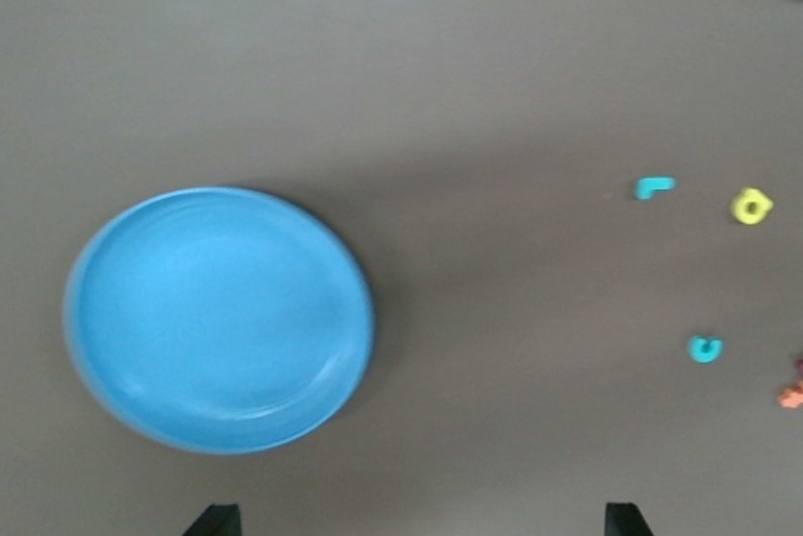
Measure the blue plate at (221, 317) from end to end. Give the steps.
Physical size ≈ 20.2 cm
Edges: (64, 320), (372, 320)
Apparent size = 372 − 64 = 308 px
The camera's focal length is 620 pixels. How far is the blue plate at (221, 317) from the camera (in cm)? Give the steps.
Depth = focal length × physical size / apparent size = 620 × 20.2 / 308 = 40.7 cm
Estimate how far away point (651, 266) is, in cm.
48.9
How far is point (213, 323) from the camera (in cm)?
44.1
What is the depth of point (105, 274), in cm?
40.8
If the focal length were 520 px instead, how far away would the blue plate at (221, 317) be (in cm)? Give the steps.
Depth = focal length × physical size / apparent size = 520 × 20.2 / 308 = 34.1 cm
